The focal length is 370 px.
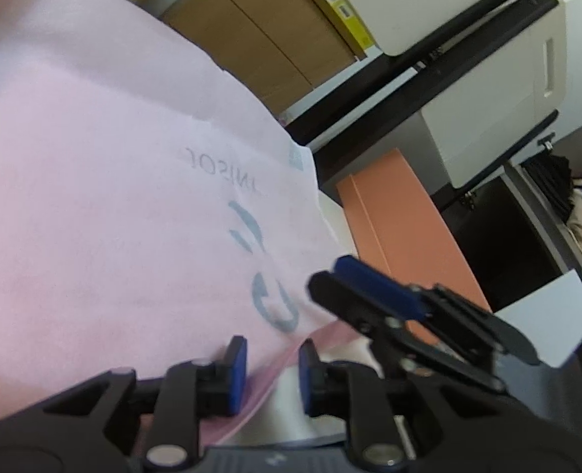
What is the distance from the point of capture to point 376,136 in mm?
460

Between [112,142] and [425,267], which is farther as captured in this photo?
[425,267]

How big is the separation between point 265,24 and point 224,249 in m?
0.756

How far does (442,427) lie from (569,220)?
829mm

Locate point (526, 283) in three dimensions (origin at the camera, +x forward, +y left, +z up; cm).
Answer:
(75.1, -57.0, -10.4)

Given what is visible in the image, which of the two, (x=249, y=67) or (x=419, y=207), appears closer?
(x=419, y=207)

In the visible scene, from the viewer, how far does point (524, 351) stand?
183mm

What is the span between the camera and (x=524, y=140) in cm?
62.7

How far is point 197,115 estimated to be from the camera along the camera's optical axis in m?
0.278

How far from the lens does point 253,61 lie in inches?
33.25

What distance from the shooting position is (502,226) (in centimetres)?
84.0

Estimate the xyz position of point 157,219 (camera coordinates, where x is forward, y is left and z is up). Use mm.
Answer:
(178, 68, 9)

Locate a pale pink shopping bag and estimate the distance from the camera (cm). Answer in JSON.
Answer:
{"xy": [82, 230], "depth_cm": 13.6}

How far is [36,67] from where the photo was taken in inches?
5.82

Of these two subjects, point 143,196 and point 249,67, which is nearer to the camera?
point 143,196

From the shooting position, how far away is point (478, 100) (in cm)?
48.1

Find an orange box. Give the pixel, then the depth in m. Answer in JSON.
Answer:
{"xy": [401, 230], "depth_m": 0.471}

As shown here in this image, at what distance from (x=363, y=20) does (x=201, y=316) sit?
0.389 meters

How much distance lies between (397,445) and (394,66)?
0.475m
